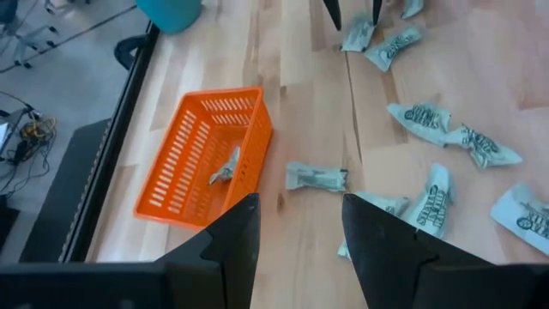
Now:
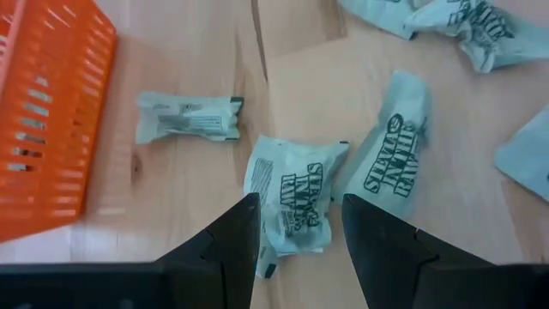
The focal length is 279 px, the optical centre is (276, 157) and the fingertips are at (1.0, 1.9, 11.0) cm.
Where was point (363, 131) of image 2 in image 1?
[416, 193]
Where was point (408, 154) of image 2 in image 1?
[440, 205]
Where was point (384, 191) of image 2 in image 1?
[428, 224]
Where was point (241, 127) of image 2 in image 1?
[346, 185]
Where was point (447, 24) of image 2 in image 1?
[462, 142]
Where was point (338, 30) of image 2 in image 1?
[403, 139]
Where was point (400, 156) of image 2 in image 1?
[436, 206]
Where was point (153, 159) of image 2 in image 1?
[291, 199]
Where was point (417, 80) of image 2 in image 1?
[446, 168]
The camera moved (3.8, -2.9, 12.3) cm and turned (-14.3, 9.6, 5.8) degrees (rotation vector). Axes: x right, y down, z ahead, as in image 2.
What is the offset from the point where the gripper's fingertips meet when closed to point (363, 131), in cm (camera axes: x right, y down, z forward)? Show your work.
Same point in image 1: (416, 193)
Lens distortion: small
Corrected for the turn = (416, 193) rotated by (14.3, -9.6, -5.8) degrees = (361, 112)
Disparity in y = 112 - 131 = -19 px
Pixels from centre = 112 - 157 = -45 px
Depth = (focal length * move down - pixels from centre * move ahead) / disparity = (279 * (-2.9) - (-45) * 12.3) / (-19) = (-809.1 - (-553.5)) / (-19) = -255.6 / (-19) = 13.5 cm
Right of the camera = (x - centre x) * depth / focal length = (363 - 276) * 13.5 / 279 = 4.2 cm
Down from the camera = (y - centre y) * depth / focal length = (131 - 157) * 13.5 / 279 = -1.3 cm
Offset = (right, down, depth) - fingertips = (4.2, -1.3, 13.5) - (1.0, 1.9, 11.0) = (3.2, -3.2, 2.5) cm
Between the fingers? no
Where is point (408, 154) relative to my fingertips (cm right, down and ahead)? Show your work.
Same point in image 1: (440, 205)
Lens distortion: small
Corrected for the turn = (440, 205) rotated by (14.3, -9.6, -5.8) degrees = (382, 121)
Disparity in y = 121 - 154 = -33 px
Pixels from centre = 121 - 157 = -36 px
Depth = (focal length * move down - pixels from centre * move ahead) / disparity = (279 * (-2.9) - (-36) * 12.3) / (-33) = (-809.1 - (-442.8)) / (-33) = -366.3 / (-33) = 11.1 cm
Right of the camera = (x - centre x) * depth / focal length = (408 - 276) * 11.1 / 279 = 5.3 cm
Down from the camera = (y - centre y) * depth / focal length = (154 - 157) * 11.1 / 279 = -0.1 cm
Offset = (right, down, depth) - fingertips = (5.3, -0.1, 11.1) - (1.0, 1.9, 11.0) = (4.3, -2.0, 0.1) cm
Between the fingers? no
